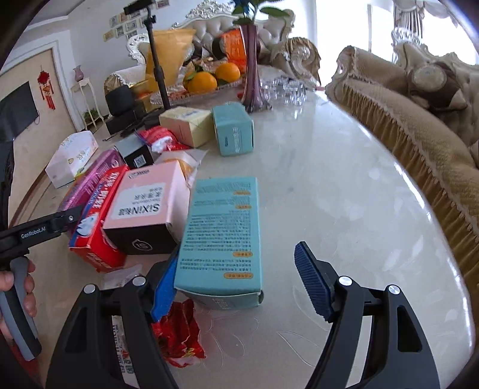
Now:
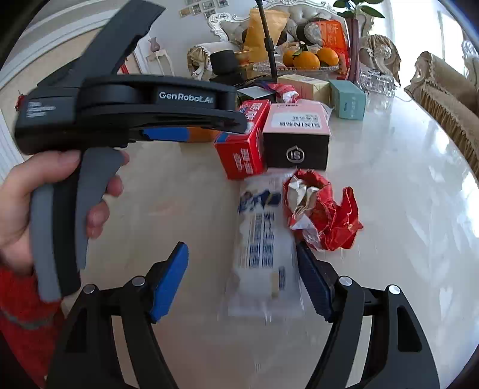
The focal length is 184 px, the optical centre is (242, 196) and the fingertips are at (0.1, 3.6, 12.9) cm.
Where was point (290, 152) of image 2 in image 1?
[136, 244]
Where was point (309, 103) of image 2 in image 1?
[163, 163]
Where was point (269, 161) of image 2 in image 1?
[126, 250]
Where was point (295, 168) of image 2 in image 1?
[150, 254]
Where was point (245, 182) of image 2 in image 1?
[104, 280]
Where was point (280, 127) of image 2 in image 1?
[118, 218]
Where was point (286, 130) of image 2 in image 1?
[122, 223]
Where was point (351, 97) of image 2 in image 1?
[232, 130]
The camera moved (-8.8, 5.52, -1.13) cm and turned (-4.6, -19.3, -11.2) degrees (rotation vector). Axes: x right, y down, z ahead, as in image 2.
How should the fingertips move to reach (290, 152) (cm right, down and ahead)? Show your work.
In image 1: (136, 244)
Lens distortion: too large to triangulate
Depth ≈ 16.3 cm
Right of the camera ≈ 4.5 cm
Down from the camera ≈ -4.1 cm
From the fingertips = (right, down, depth) − fingertips = (4.5, -4.1, 16.3) − (0.1, 3.6, 12.9) = (4.4, -7.7, 3.4) cm
Would the fingertips close on that exact spot? no
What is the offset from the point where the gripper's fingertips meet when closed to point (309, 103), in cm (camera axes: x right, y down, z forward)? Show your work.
In image 1: (163, 163)
Lens distortion: too large to triangulate
Depth ≈ 18.6 cm
Right of the camera ≈ 7.8 cm
Down from the camera ≈ -10.9 cm
From the fingertips = (right, down, depth) − fingertips = (7.8, -10.9, 18.6) − (0.1, 3.6, 12.9) = (7.7, -14.5, 5.7) cm
Would the fingertips close on that exact spot? no
